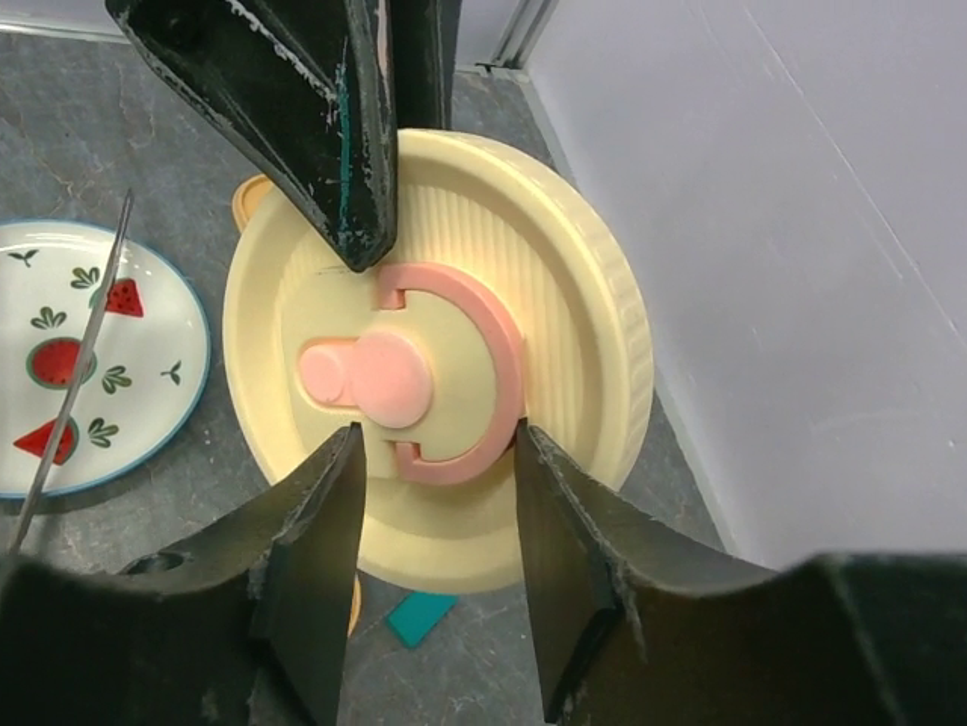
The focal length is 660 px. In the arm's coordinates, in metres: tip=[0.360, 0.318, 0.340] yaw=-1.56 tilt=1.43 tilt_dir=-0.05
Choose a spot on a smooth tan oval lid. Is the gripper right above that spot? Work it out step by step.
Smooth tan oval lid: at (487, 331)
Where the gripper would land: (420, 457)
Gap right in the image ≈ 0.004 m
Gap up in the image ≈ 0.019 m
Image right, in the arm's axes = (cos(yaw), sin(yaw)) = (cos(-1.56), sin(-1.56)) = (0.011, -1.000)
Image up, in the arm's axes = (-sin(yaw), cos(yaw)) = (1.000, 0.011)
Move = gap right × image right + gap up × image up = 0.004 × (0.011, -1.000) + 0.019 × (1.000, 0.011) = (0.019, -0.004) m
Target = tip + move = (0.360, 0.318) + (0.019, -0.004) = (0.379, 0.314) m
Length of the move = √(0.019² + (-0.004)²) = 0.019 m
Lined up (within 0.02 m)? 0.019 < 0.02, so yes
